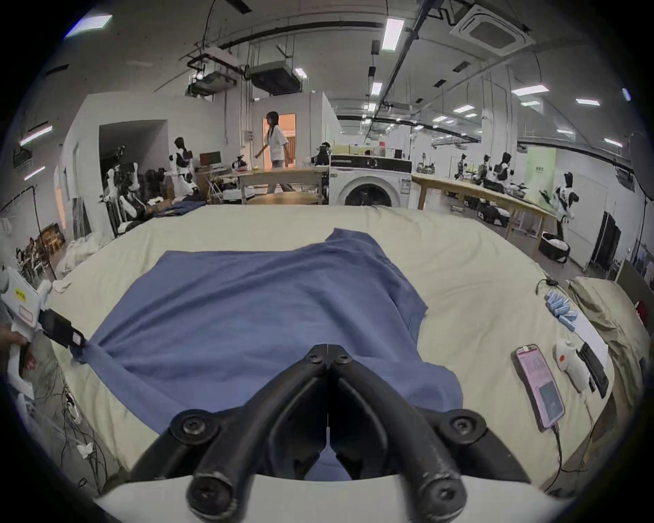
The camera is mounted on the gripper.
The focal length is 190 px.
Q1. depth of point column 459, row 166 relative to point column 304, row 233, how much more
A1. ~4.156 m

Q2. Between point column 457, row 219 and point column 468, row 173, which is nearer the lens?
A2. point column 457, row 219

Q3. Point column 344, row 317: more than 0.45 m from the lens or not?
A3. no

Q4. How far apart are point column 468, row 173 and point column 344, row 317 in real space, point to point?
A4. ~6.983 m

Q5. Point column 210, row 319: more than 0.1 m from the lens or not?
A5. yes

Q6. What's the camera depth reading for point column 449, row 326?
A6. ~0.274 m

Q7. Judging from the image, how far is point column 304, row 233 from point column 449, row 326?
A7. ~0.486 m

